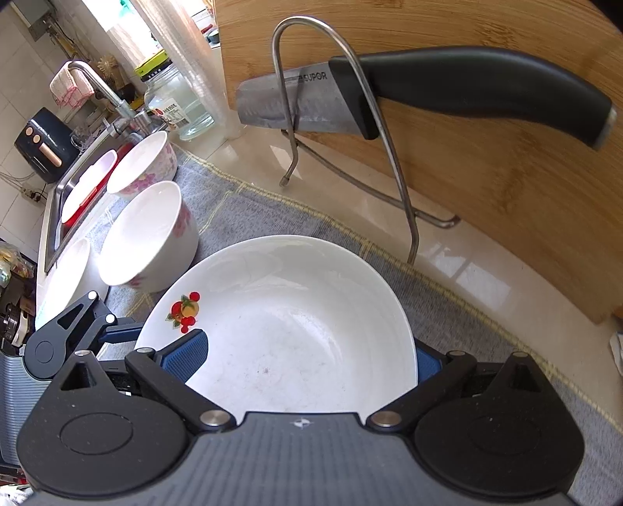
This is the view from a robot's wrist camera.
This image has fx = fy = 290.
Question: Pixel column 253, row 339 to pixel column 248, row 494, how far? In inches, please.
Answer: 4.8 inches

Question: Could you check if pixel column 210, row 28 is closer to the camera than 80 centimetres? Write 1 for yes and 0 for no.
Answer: 1

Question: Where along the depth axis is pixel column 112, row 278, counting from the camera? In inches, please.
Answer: 8.5 inches

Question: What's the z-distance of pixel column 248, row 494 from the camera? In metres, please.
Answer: 0.037 metres

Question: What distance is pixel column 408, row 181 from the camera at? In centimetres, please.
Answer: 14.5 centimetres

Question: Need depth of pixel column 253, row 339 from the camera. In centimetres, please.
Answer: 15.8 centimetres

